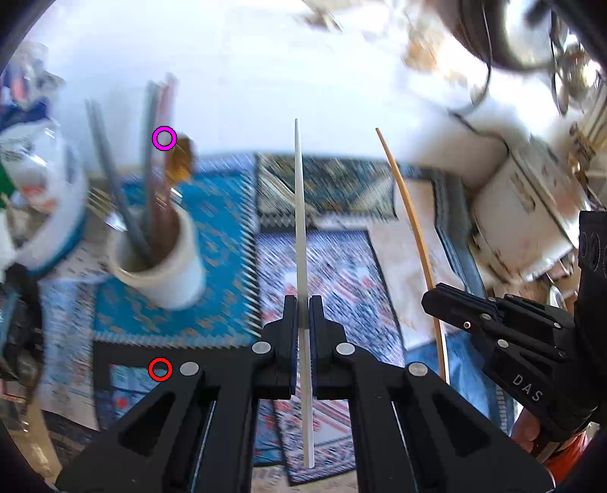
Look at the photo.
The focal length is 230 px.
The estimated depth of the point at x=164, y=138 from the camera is 17 centimeters.
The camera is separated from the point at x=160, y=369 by 19 centimeters.
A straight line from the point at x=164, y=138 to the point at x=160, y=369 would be 24 centimeters long.
